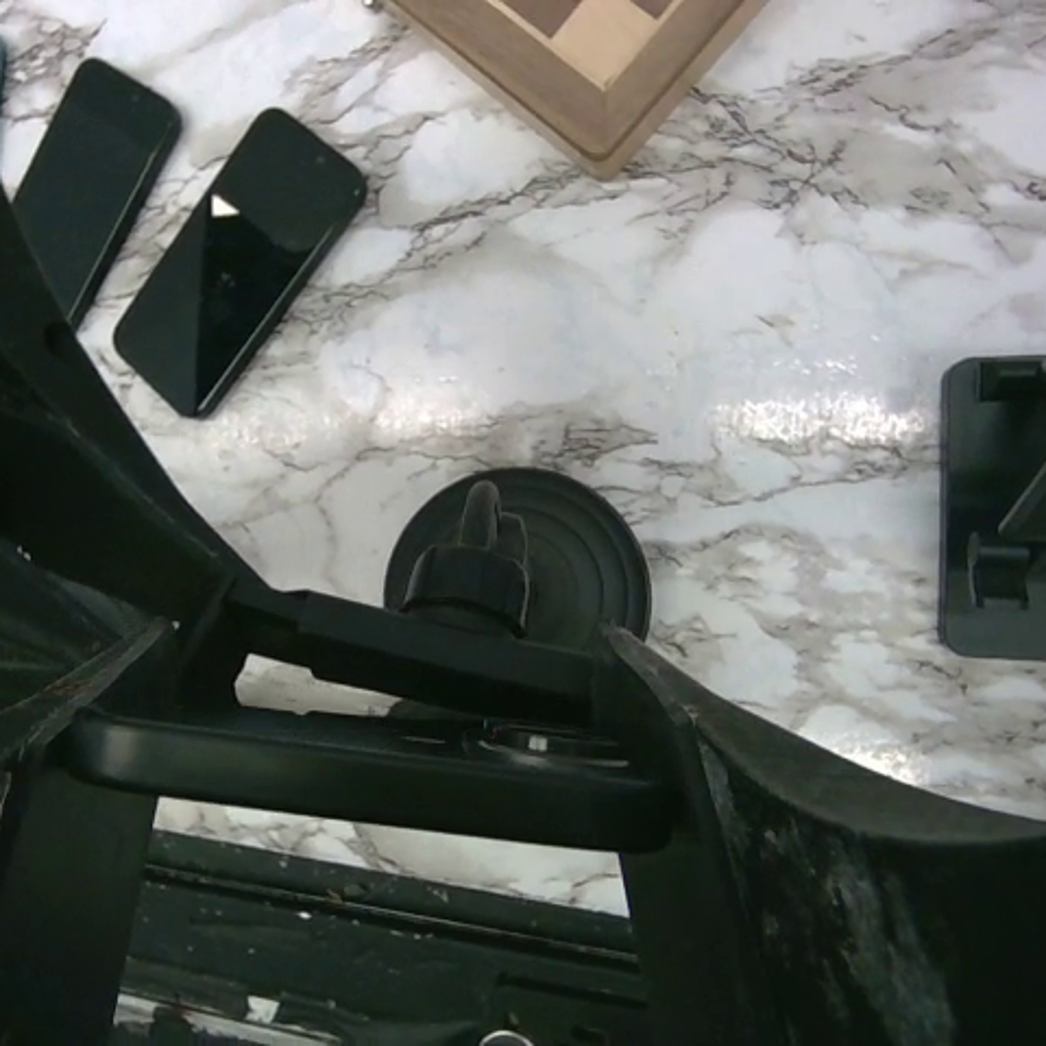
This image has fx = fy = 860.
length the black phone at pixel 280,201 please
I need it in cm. 14.5 cm
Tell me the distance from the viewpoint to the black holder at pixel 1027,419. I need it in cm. 31.5 cm
